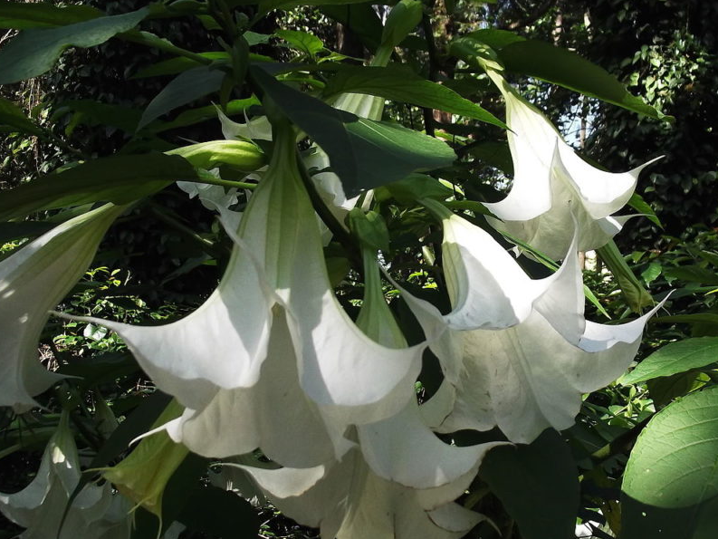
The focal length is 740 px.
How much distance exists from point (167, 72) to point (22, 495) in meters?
0.50

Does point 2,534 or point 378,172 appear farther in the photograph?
point 2,534

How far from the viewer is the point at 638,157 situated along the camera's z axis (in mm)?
5547

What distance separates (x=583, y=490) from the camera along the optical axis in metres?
0.90

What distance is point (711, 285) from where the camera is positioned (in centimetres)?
90

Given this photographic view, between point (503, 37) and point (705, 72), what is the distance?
5.33 meters

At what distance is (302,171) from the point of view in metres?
0.46

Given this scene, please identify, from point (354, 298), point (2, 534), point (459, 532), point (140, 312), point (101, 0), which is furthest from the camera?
point (101, 0)

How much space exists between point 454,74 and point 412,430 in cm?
59

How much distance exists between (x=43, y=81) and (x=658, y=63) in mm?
4503

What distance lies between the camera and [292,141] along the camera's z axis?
1.48 feet

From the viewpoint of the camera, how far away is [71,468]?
819 mm

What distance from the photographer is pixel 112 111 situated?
2.40 feet

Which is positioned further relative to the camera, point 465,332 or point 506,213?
point 506,213

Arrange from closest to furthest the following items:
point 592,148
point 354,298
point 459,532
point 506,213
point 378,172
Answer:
point 378,172 → point 459,532 → point 506,213 → point 354,298 → point 592,148

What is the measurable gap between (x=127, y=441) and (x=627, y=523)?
1.25 ft

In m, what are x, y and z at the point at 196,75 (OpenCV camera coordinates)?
(-0.11, -0.13, 0.50)

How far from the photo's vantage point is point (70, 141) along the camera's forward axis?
4.67 m

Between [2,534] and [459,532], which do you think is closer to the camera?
[459,532]

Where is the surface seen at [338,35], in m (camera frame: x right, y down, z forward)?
(-0.18, -2.05, 6.57)

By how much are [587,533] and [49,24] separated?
131 cm

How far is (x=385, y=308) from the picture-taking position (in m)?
0.44

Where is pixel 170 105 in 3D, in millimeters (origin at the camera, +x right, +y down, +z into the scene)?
(-121, -105, 480)
